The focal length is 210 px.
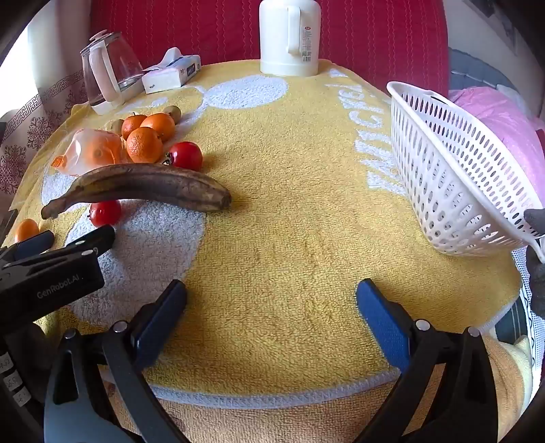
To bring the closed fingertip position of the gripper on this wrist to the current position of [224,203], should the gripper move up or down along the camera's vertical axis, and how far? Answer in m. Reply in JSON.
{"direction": "up", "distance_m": 0.049}

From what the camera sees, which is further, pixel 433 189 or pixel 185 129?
pixel 185 129

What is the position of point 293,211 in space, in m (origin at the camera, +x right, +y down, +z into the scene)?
(0.016, -0.008, 0.140)

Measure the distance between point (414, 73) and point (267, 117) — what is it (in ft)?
2.993

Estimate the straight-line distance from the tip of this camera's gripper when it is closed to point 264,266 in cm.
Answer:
1.7

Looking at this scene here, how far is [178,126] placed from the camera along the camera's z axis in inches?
8.68

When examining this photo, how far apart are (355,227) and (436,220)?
0.056 metres

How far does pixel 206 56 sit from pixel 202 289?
0.848 metres

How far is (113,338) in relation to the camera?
0.052m

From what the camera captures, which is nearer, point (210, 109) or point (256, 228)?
point (256, 228)

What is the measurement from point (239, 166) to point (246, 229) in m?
0.063

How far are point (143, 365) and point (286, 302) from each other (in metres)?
0.076

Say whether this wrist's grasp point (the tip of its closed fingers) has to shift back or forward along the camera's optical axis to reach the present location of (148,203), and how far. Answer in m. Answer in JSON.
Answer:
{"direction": "forward", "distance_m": 0.019}

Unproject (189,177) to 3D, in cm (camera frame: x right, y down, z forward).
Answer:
(-5.3, -3.0, 12.8)

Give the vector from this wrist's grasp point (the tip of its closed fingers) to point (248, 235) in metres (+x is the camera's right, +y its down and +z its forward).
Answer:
(-0.015, -0.029, 0.001)

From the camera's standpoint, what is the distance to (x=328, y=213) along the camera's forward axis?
0.139m

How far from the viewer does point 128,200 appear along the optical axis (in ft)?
0.497

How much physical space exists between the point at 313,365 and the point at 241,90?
33.2cm

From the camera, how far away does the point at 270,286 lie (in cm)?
11.0

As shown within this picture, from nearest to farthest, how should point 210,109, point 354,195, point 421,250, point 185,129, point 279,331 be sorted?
point 279,331
point 421,250
point 354,195
point 185,129
point 210,109

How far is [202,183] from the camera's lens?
0.126m

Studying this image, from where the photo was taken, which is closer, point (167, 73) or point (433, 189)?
point (433, 189)

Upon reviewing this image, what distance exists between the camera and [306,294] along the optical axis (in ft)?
0.350

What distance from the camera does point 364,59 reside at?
0.584 meters

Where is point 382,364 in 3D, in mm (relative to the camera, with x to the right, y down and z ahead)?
(57, 72, 78)

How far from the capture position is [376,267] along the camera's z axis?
11.4 centimetres

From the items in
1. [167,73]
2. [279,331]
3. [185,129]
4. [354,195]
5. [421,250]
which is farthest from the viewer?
[167,73]
